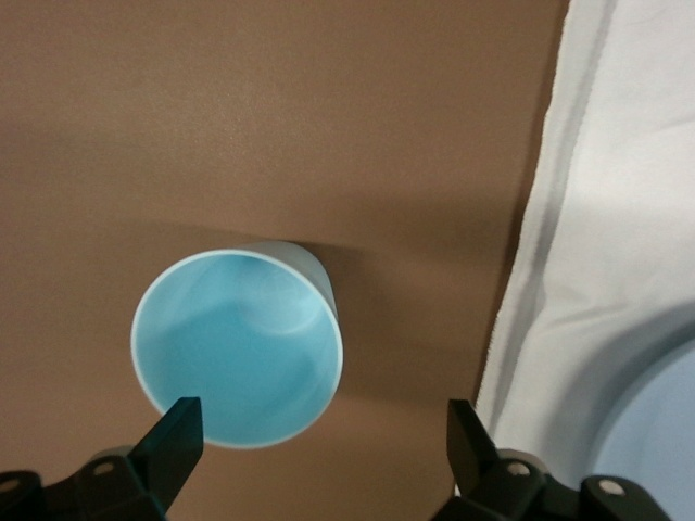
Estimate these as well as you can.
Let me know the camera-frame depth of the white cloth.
0.222 m

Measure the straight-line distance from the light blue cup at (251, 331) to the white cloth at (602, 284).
0.190 m

